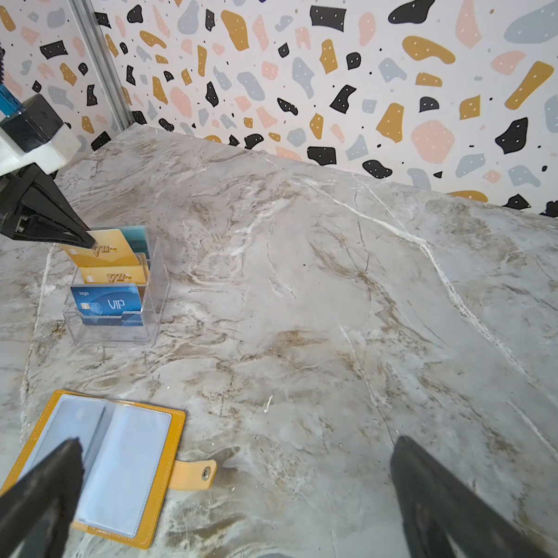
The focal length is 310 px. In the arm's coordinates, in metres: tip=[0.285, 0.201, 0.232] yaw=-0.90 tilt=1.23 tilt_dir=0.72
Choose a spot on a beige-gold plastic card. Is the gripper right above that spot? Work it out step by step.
Beige-gold plastic card: at (112, 247)
Where the gripper would land: (274, 539)
Offset right in the image ≈ -0.159 m
Offset up in the image ≈ 0.248 m
Image right, in the arm's axes = (cos(yaw), sin(yaw)) = (cos(-0.90), sin(-0.90)) = (0.622, -0.783)
Image up, in the arm's axes = (-sin(yaw), cos(yaw)) = (0.783, 0.622)
Move = offset right × image right + offset up × image up = -0.159 × (0.622, -0.783) + 0.248 × (0.783, 0.622) = (0.095, 0.279) m
Goal = tip + move = (0.285, 0.201) + (0.095, 0.279) = (0.380, 0.480) m
Distance to move = √(0.095² + 0.279²) = 0.295 m
Lined up (within 0.02 m)? 0.295 ≥ 0.02, so no
